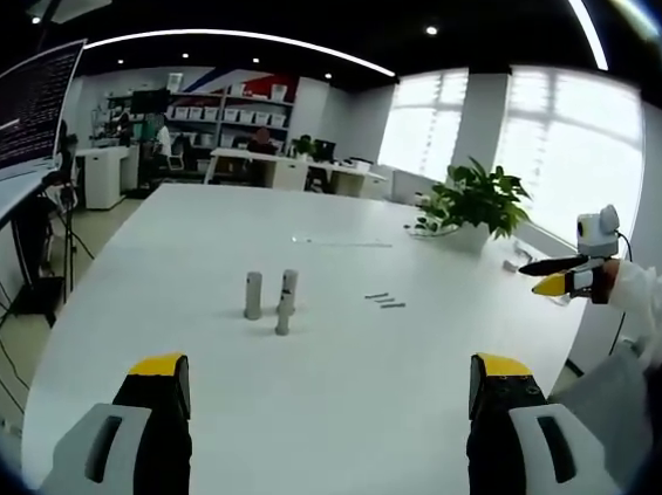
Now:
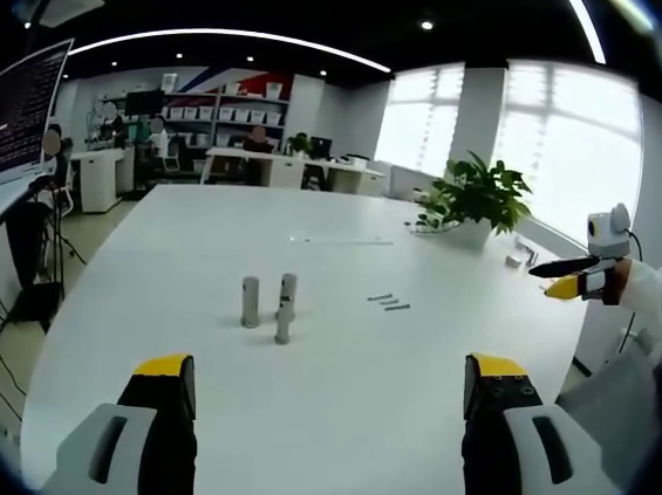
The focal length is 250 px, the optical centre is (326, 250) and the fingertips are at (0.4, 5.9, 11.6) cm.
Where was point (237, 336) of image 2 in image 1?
[239, 328]
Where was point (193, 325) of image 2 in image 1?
[196, 320]
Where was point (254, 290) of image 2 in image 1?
[257, 285]
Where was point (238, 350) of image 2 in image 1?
[239, 342]
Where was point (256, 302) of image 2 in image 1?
[258, 296]
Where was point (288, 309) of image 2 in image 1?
[288, 303]
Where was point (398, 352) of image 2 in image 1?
[394, 348]
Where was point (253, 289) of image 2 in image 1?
[256, 283]
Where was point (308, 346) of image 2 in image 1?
[309, 342]
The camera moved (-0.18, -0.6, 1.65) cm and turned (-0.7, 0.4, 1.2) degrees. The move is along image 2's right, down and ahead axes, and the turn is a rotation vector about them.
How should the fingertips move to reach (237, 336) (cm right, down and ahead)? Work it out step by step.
Match in image 1: (239, 328)
Lens distortion: small
Without the rotation = (239, 328) rotated by (0.7, -0.4, -1.2) degrees = (239, 327)
Parallax in y = 327 - 336 = -9 px, too small to triangulate
Depth by eye ≈ 27.7 cm
Right of the camera ≈ -10.8 cm
Down from the camera ≈ 10.4 cm
From the fingertips = (right, down, depth) - fingertips = (-10.8, 10.4, 27.7) - (0.4, 5.9, 11.6) = (-11.2, 4.5, 16.1) cm
Would closing now pinch that exact spot? no
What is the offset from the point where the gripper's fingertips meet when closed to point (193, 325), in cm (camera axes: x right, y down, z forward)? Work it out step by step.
Match in image 1: (196, 320)
Lens distortion: too large to triangulate
Depth by eye ≈ 27.3 cm
Right of the camera ≈ -16.7 cm
Down from the camera ≈ 9.5 cm
From the fingertips = (right, down, depth) - fingertips = (-16.7, 9.5, 27.3) - (0.4, 5.9, 11.6) = (-17.1, 3.6, 15.7) cm
Would closing now pinch that exact spot? no
